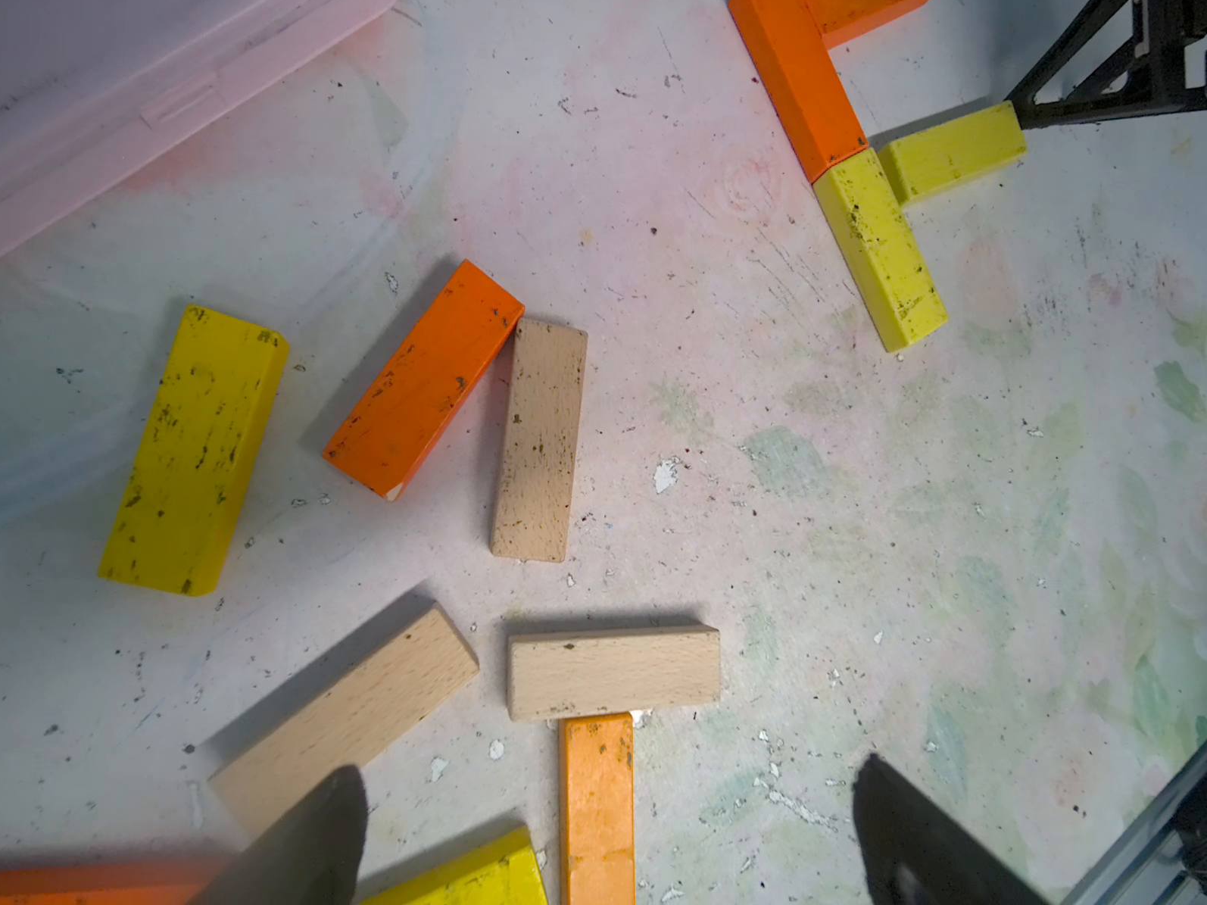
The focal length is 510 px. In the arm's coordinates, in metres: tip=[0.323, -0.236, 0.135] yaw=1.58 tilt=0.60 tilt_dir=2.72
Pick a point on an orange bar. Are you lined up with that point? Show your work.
Orange bar: at (789, 73)
Where the gripper would land, going straight down: (533, 640)
Offset right in the image ≈ 0.114 m
Offset up in the image ≈ 0.237 m
Image right, in the arm's axes = (cos(yaw), sin(yaw)) = (cos(1.58), sin(1.58)) = (-0.009, 1.000)
Image up, in the arm's axes = (-sin(yaw), cos(yaw)) = (-1.000, -0.009)
Move = offset right · image right + offset up · image up = 0.114 · (-0.009, 1.000) + 0.237 · (-1.000, -0.009) = (-0.238, 0.112) m
Goal = tip + move = (0.323, -0.236) + (-0.238, 0.112) = (0.085, -0.124) m
Distance to move = √((-0.238)² + 0.112²) = 0.263 m
Lined up (within 0.02 m)? 0.263 ≥ 0.02, so no
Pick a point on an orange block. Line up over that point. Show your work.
Orange block: at (400, 417)
Where the gripper would land, going straight down: (533, 640)
Offset right in the image ≈ -0.050 m
Offset up in the image ≈ 0.079 m
Image right, in the arm's axes = (cos(yaw), sin(yaw)) = (cos(1.58), sin(1.58)) = (-0.009, 1.000)
Image up, in the arm's axes = (-sin(yaw), cos(yaw)) = (-1.000, -0.009)
Move = offset right · image right + offset up · image up = -0.050 · (-0.009, 1.000) + 0.079 · (-1.000, -0.009) = (-0.079, -0.051) m
Goal = tip + move = (0.323, -0.236) + (-0.079, -0.051) = (0.244, -0.287) m
Distance to move = √((-0.079)² + (-0.051)²) = 0.094 m
Lined up before the move (within 0.02 m)? 0.094 ≥ 0.02, so no
